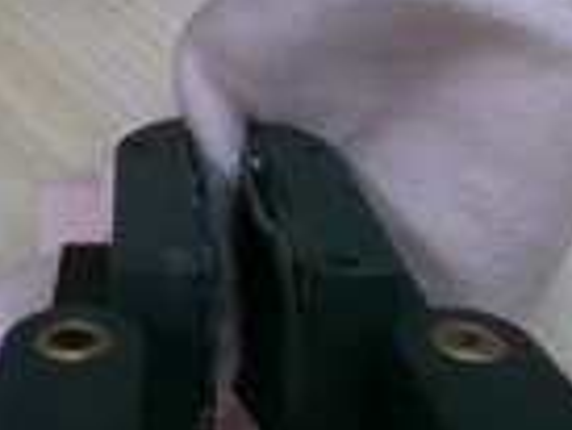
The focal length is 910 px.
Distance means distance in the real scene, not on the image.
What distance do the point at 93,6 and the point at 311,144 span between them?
71 mm

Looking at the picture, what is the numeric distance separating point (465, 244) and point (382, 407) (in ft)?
0.083

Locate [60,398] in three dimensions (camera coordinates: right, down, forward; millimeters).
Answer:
(-15, 12, 61)

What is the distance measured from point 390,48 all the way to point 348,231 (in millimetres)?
20

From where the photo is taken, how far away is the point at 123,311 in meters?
0.073

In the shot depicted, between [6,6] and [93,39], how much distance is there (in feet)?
0.057

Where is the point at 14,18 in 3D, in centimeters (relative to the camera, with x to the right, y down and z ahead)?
(-4.6, -3.3, 14.6)

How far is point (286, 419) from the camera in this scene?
7.7cm

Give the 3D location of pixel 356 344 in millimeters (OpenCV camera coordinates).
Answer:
(5, 10, 73)

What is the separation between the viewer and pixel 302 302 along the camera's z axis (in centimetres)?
7.4

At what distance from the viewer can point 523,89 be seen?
0.088 meters

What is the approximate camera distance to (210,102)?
0.306 ft

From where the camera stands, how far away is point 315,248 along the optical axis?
0.244 feet

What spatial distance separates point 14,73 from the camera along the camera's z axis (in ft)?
0.468

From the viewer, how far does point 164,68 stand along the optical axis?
0.466 feet

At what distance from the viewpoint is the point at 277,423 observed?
0.258ft
